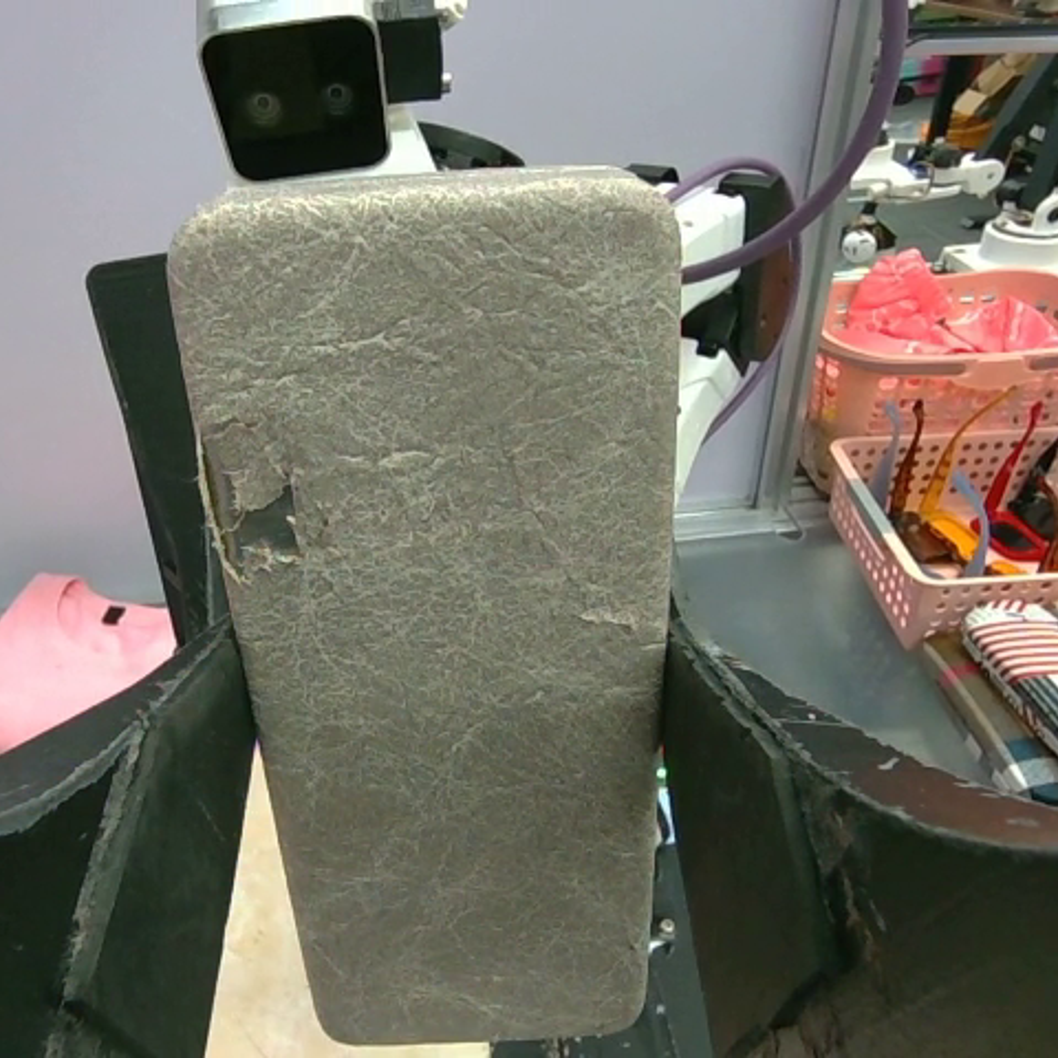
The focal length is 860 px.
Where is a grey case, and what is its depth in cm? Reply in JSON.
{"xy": [433, 362], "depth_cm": 11.0}
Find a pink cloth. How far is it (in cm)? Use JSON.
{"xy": [60, 651], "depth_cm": 74.1}
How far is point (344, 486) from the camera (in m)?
0.116
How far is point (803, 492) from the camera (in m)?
0.884
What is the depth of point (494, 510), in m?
0.118
